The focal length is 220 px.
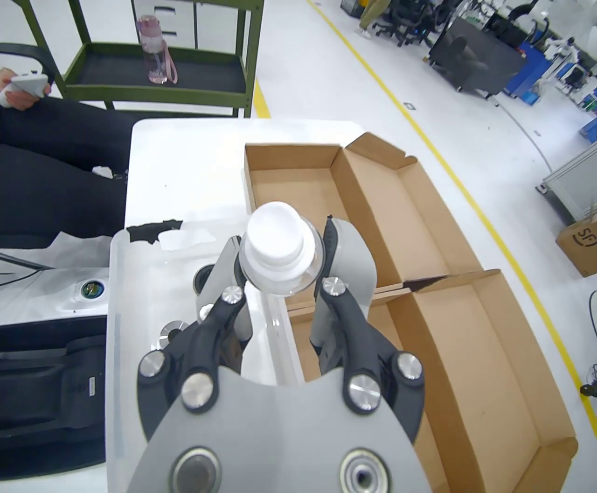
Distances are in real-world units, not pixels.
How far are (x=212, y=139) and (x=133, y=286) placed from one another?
34.9 cm

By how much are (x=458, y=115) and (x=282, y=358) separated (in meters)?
2.845

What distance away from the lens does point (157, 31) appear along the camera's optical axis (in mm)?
707

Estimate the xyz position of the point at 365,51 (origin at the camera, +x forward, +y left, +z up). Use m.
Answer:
(2.426, -0.826, 2.098)

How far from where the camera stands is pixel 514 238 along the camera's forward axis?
4.713ft

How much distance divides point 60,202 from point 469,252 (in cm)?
87.9

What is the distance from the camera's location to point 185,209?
1.358ft

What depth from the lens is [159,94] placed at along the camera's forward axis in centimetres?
75.6

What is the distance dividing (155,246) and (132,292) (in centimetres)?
8.4

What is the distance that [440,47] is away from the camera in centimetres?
246.5

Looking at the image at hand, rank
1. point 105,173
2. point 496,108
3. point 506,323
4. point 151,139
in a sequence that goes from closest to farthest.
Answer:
point 506,323 → point 151,139 → point 105,173 → point 496,108

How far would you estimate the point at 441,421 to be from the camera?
30.3cm

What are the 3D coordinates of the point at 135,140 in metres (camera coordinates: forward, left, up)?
(0.460, 0.337, 0.202)

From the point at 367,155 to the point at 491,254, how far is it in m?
1.364

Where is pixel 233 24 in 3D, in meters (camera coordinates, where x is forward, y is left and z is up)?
(1.369, 0.387, 1.369)

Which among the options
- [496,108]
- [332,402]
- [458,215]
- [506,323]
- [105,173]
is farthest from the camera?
[496,108]

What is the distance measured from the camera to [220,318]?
3.09 inches

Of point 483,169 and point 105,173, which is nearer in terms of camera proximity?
point 105,173

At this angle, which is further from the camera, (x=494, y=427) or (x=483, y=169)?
(x=483, y=169)

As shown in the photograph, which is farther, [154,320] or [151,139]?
[151,139]

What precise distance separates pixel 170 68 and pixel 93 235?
70.4 centimetres

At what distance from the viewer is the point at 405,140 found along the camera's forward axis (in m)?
1.698

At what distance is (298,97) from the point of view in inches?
66.54
